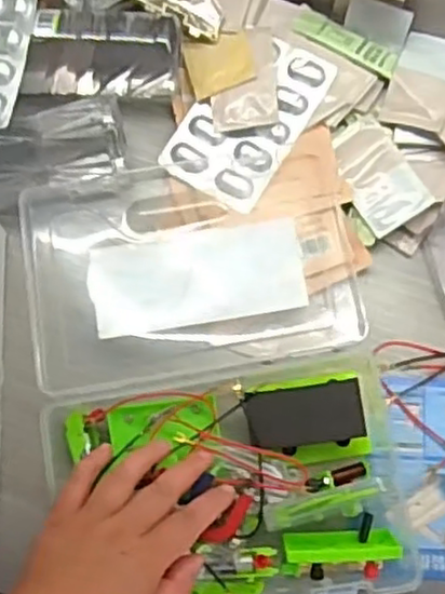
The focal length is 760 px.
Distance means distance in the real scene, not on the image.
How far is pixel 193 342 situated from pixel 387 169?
194 millimetres

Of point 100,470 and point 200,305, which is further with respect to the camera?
point 200,305

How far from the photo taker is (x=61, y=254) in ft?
1.803

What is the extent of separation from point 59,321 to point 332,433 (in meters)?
0.206

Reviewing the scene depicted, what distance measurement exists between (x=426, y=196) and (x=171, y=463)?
264mm

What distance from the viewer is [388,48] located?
23.48 inches

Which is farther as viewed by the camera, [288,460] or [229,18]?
[229,18]

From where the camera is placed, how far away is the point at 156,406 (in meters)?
0.519

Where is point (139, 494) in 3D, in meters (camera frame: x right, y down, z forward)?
(-0.052, 0.124, 0.467)

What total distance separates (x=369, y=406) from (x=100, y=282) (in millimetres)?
211

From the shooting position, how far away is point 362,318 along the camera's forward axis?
0.530 m

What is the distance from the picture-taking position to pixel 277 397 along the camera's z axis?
513mm

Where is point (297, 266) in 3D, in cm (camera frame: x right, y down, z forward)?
(5.4, -2.2, 54.8)

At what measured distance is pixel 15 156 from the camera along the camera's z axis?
1.872ft

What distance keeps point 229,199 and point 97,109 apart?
114mm

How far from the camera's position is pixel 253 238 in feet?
1.843

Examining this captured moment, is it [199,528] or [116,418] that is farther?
[116,418]

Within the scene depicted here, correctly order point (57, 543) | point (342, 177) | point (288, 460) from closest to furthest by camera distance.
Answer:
point (57, 543), point (288, 460), point (342, 177)

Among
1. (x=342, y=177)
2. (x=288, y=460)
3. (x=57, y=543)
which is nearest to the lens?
(x=57, y=543)

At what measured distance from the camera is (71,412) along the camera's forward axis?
0.530 m

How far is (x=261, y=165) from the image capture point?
1.904 ft

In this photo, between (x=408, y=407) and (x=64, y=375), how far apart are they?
0.806 feet

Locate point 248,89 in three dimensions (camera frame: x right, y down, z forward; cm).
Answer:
(2.0, -15.6, 58.5)
